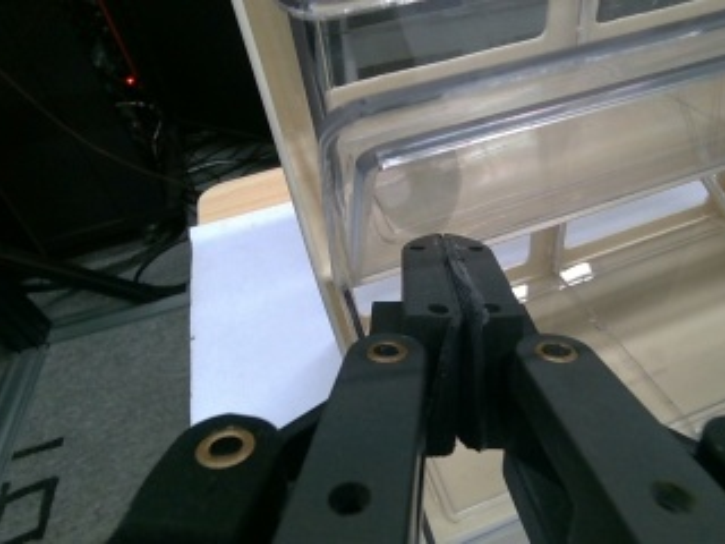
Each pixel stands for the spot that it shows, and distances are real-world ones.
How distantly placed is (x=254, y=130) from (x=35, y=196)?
25.51 inches

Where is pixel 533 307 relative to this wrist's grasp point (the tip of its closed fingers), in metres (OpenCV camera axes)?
(0.075, 0.017, 0.156)

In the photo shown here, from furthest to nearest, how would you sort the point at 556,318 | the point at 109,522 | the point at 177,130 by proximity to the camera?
the point at 177,130 > the point at 109,522 > the point at 556,318

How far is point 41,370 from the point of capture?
3.719 feet

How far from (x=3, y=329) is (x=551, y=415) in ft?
4.446

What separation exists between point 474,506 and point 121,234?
4.414 ft

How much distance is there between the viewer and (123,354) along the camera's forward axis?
1125mm

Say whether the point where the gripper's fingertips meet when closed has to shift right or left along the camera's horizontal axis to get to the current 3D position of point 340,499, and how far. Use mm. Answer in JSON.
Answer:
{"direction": "left", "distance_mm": 23}

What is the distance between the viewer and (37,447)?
99.0cm

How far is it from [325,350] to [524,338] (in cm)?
20.9

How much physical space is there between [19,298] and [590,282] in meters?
1.271

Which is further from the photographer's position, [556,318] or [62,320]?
[62,320]

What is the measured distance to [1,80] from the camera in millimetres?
1059

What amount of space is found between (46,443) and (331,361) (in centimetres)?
97.0

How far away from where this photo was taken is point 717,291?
0.253 metres

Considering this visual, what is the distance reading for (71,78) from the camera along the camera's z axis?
1.105m

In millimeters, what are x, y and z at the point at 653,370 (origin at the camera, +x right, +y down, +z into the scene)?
(141, 48, 225)

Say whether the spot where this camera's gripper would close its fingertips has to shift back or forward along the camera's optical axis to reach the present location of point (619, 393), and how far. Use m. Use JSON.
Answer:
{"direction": "back", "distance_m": 0.047}

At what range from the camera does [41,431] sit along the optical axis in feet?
3.331

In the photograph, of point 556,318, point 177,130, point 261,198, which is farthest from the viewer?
point 177,130

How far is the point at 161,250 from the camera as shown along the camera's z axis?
134.7 centimetres

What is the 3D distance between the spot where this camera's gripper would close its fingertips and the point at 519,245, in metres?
0.205

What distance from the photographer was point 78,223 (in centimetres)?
128.2

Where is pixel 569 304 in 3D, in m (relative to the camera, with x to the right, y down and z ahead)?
(0.115, 0.018, 0.264)

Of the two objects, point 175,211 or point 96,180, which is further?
point 175,211

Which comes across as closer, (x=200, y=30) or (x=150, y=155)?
(x=150, y=155)

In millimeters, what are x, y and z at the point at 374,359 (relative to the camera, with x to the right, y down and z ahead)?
(2, 13, 75)
